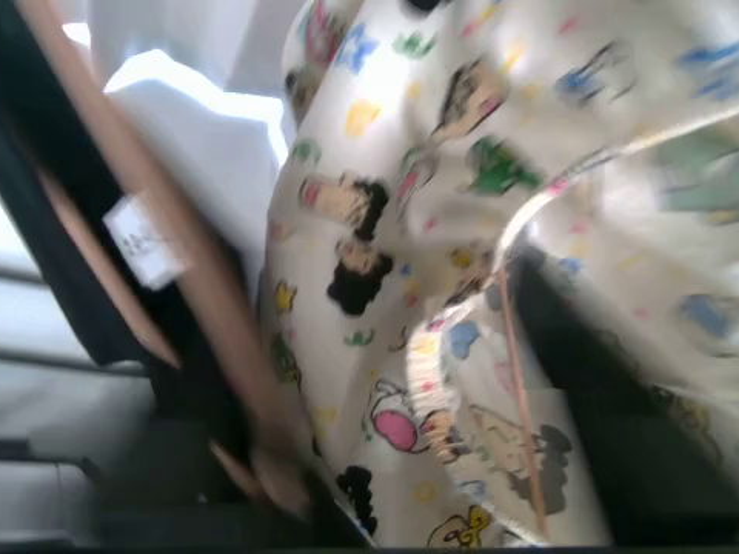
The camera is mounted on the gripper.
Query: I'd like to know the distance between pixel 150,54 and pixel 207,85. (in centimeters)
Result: around 13.3 cm
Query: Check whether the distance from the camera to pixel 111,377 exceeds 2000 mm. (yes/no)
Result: no
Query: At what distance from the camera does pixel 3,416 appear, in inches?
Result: around 33.2 in
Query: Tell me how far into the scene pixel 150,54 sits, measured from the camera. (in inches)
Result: around 41.6 in
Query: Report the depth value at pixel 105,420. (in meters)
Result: around 0.917 m
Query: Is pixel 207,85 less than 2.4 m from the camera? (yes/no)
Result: yes
